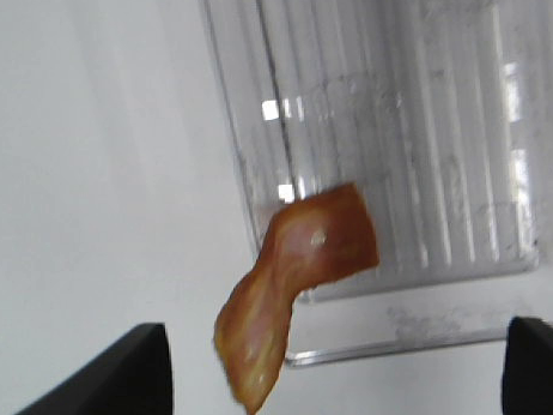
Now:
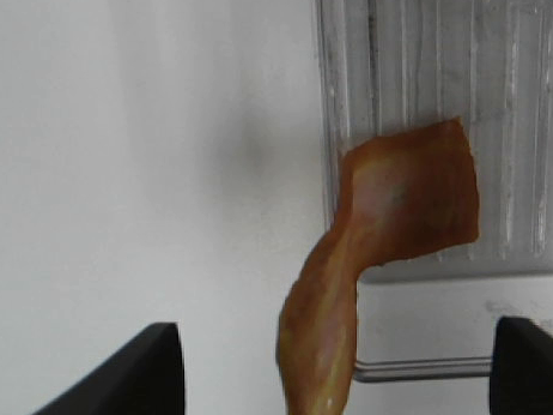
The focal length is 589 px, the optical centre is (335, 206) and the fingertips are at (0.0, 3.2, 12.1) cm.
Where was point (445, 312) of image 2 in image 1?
[360, 317]
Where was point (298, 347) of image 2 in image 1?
[229, 343]
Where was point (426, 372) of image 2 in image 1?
[344, 356]
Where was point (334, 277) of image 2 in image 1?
[257, 299]
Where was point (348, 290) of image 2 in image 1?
[275, 307]
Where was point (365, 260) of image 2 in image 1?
[298, 286]
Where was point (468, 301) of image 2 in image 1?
[376, 308]
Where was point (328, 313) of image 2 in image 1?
[254, 322]
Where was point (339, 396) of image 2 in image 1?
[270, 373]
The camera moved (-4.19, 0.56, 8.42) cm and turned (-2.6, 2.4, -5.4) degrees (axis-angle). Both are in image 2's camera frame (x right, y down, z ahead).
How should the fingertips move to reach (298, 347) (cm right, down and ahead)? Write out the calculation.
Same point in image 1: (229, 343)
Lens distortion: small
Corrected for the turn = (229, 343) rotated by (2.6, -2.4, 5.4) degrees = (193, 305)
Disparity in x = 193 − 298 = -105 px
Pixels from centre = 193 − 335 = -142 px
Depth = (focal length × move right − pixels from centre × move ahead) / disparity = (589 × (-4.19) − (-142) × 8.42) / (-105) = (-2467.91 − (-1195.64)) / (-105) = -1272.27 / (-105) = 12.1 cm
Right of the camera = (x − centre x) × depth / focal length = (298 − 335) × 12.1 / 589 = -0.8 cm
Down from the camera = (y − centre y) × depth / focal length = (347 − 206) × 12.1 / 589 = 2.9 cm
From the fingertips = (right, down, depth) − fingertips = (-0.8, 2.9, 12.1) − (0.0, 3.2, 12.1) = (-0.8, -0.3, 0.0) cm
If I closed now, would that point be between the fingertips? yes
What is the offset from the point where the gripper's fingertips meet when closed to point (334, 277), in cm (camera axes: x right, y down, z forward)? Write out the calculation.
Same point in image 1: (257, 299)
Lens distortion: small
Corrected for the turn = (257, 299) rotated by (2.6, -2.4, 5.4) degrees = (225, 263)
Disparity in x = 225 − 334 = -109 px
Pixels from centre = 225 − 335 = -110 px
Depth = (focal length × move right − pixels from centre × move ahead) / disparity = (589 × (-4.19) − (-110) × 8.42) / (-109) = (-2467.91 − (-926.2)) / (-109) = -1541.71 / (-109) = 14.1 cm
Right of the camera = (x − centre x) × depth / focal length = (334 − 335) × 14.1 / 589 = 0.0 cm
Down from the camera = (y − centre y) × depth / focal length = (277 − 206) × 14.1 / 589 = 1.7 cm
From the fingertips = (right, down, depth) − fingertips = (0.0, 1.7, 14.1) − (0.0, 3.2, 12.1) = (0.0, -1.5, 2.0) cm
If I closed now, would that point be between the fingertips? no
